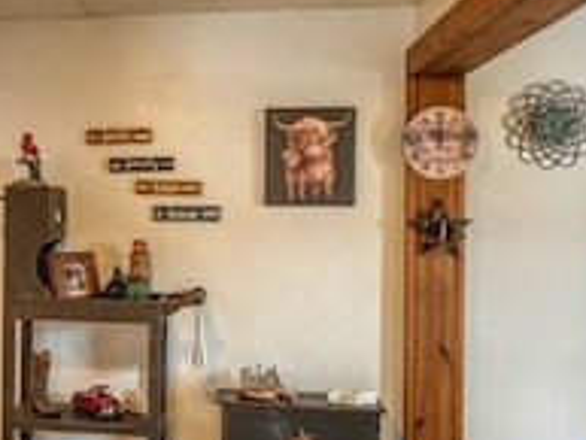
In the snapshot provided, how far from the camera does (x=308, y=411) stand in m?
3.96

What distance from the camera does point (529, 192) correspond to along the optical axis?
4369 mm

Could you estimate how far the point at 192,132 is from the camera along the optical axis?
167 inches

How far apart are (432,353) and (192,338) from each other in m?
1.17

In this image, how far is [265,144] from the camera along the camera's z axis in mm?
4272

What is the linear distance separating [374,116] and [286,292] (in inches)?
39.8

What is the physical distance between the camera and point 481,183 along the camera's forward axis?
4346mm

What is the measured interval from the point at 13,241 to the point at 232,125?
4.28ft

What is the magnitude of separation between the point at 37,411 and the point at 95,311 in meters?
0.65

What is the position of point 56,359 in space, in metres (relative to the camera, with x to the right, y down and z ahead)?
(-1.30, 0.77, 4.20)

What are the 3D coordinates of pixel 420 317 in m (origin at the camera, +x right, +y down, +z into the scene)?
(0.56, 0.47, 4.21)

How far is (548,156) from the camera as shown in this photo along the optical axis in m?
4.37

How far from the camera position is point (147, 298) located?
3870 millimetres

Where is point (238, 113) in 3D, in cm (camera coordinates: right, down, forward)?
(-32, -56, 427)

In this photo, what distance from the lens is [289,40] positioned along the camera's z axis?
169 inches

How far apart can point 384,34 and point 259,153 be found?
0.86 metres

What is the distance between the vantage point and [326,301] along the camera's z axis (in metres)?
4.31
